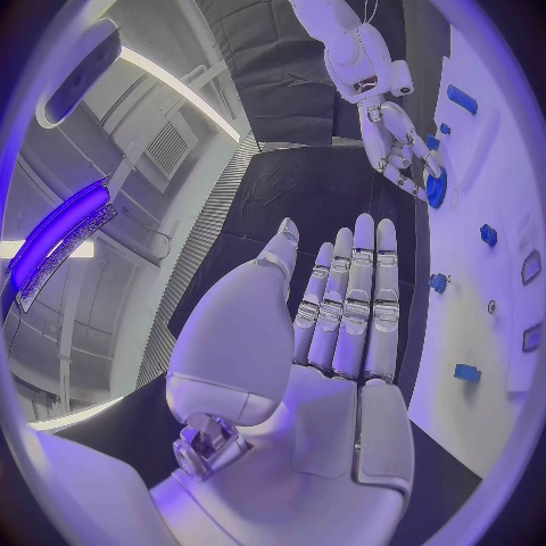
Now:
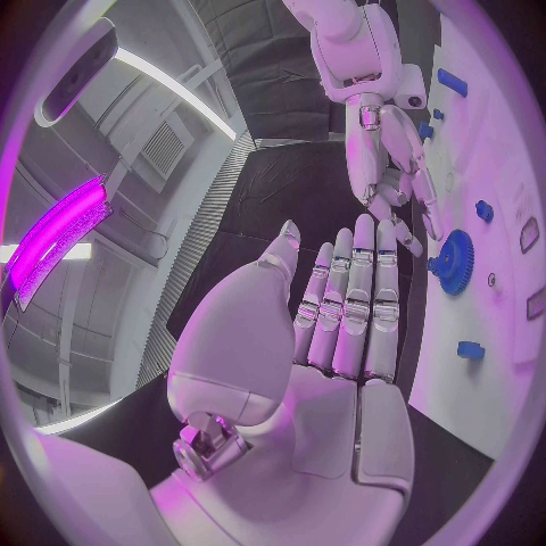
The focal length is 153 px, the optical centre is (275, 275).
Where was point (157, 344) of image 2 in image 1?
[158, 343]
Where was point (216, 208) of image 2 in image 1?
[219, 210]
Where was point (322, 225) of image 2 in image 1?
[325, 231]
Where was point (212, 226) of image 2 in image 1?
[214, 228]
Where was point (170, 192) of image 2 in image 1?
[173, 192]
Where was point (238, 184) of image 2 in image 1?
[241, 187]
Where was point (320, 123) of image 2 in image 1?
[323, 128]
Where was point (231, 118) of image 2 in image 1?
[235, 120]
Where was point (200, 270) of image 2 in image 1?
[202, 271]
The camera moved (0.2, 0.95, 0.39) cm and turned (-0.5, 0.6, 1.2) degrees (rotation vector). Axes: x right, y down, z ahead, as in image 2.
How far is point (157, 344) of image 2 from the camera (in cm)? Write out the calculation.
Same point in image 1: (158, 343)
Lens distortion: too large to triangulate
Depth by eye ≈ 109.4 cm
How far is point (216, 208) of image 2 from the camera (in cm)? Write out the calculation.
Same point in image 1: (219, 210)
Lens distortion: too large to triangulate
Depth by eye ≈ 131.3 cm
